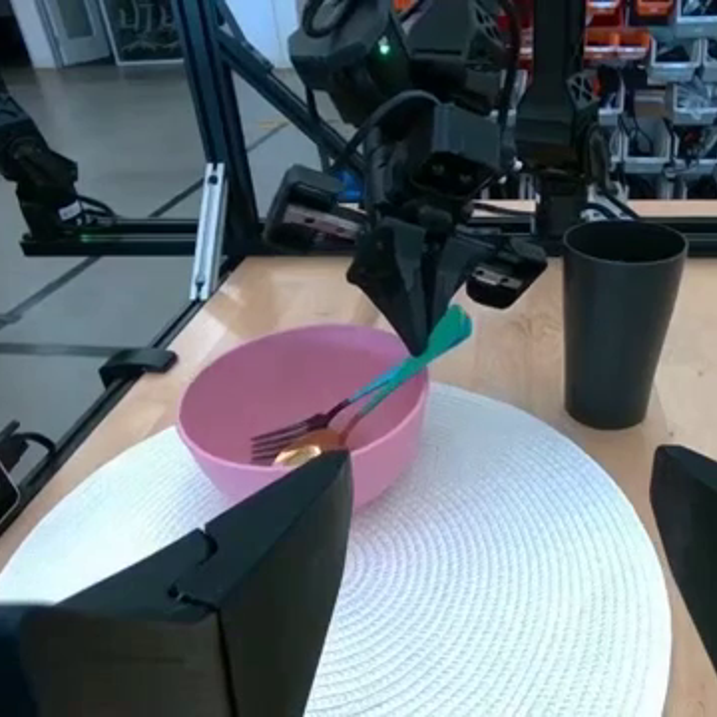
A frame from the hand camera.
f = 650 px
From fingertips to the pink bowl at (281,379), what's the distance in meters?
Approximately 0.343 meters.
distance from camera to the teal-handled fork in meters?
0.387 meters from the camera.
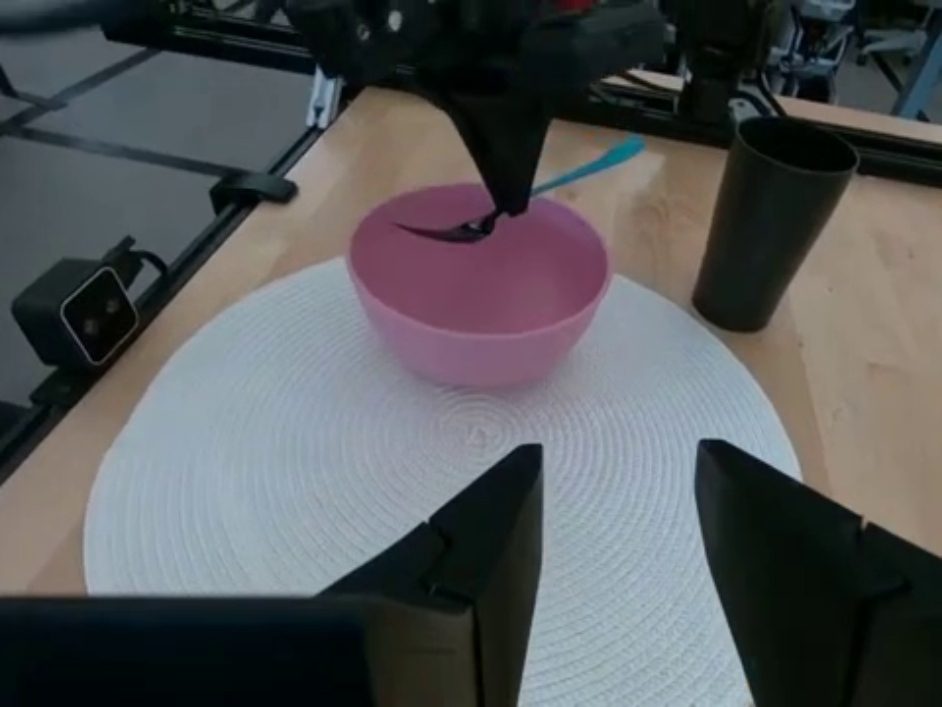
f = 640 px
From fingertips to the pink bowl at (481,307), what's the distance in meters?
Approximately 0.320 meters.
distance from camera to the black cup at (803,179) in meters?
0.363 meters from the camera.
